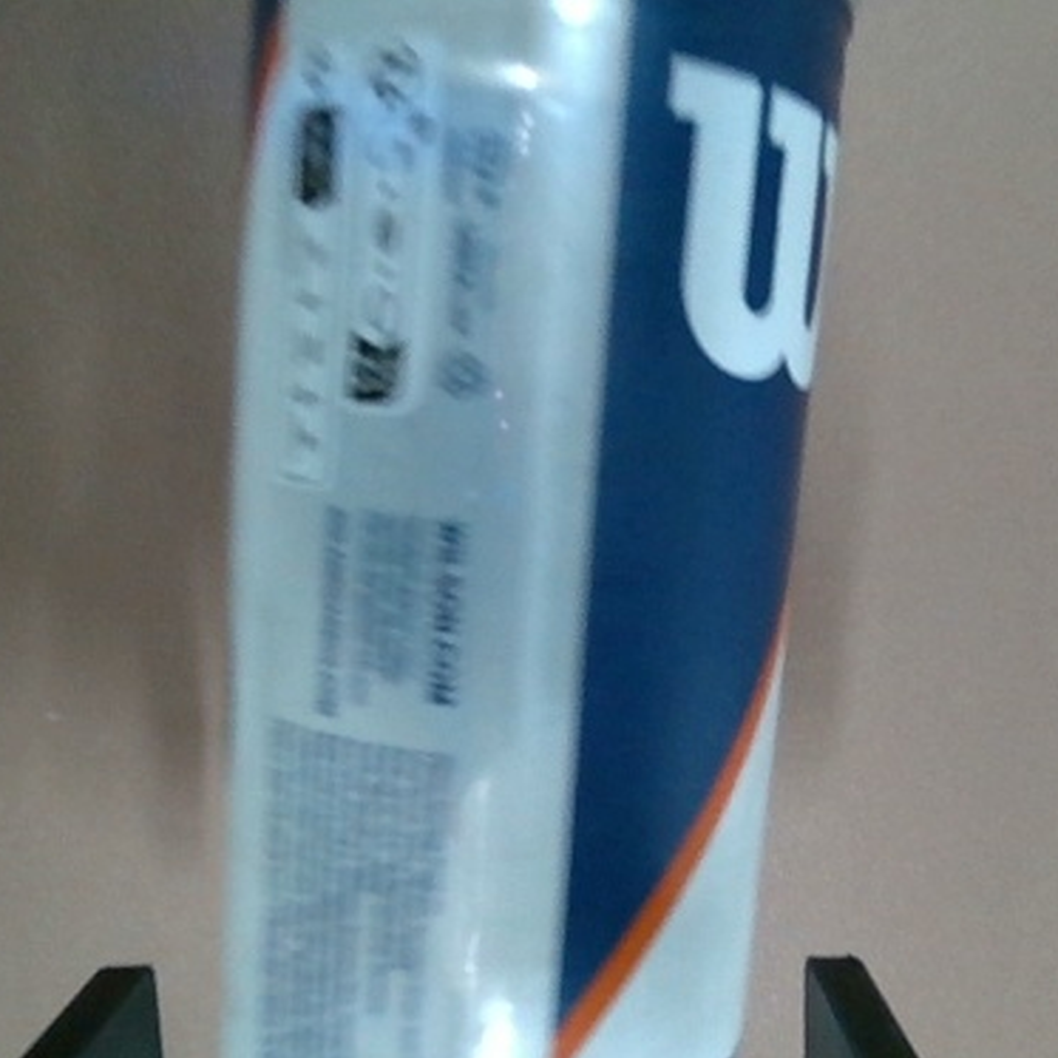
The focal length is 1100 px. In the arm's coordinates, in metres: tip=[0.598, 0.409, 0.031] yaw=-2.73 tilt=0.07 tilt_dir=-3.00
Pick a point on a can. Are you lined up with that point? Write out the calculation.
Can: at (540, 148)
Going straight down, the gripper lands at: (484, 991)
Gap right in the image ≈ 0.009 m
Gap up in the image ≈ 0.110 m
Image right, in the arm's axes = (cos(yaw), sin(yaw)) = (cos(-2.73), sin(-2.73)) = (-0.916, -0.400)
Image up, in the arm's axes = (-sin(yaw), cos(yaw)) = (0.400, -0.916)
Move = gap right · image right + gap up · image up = 0.009 · (-0.916, -0.400) + 0.110 · (0.400, -0.916) = (0.036, -0.104) m
Goal = tip + move = (0.598, 0.409) + (0.036, -0.104) = (0.634, 0.305) m
Length of the move = √(0.036² + (-0.104)²) = 0.110 m
Lined up (within 0.02 m)? 0.110 ≥ 0.02, so no
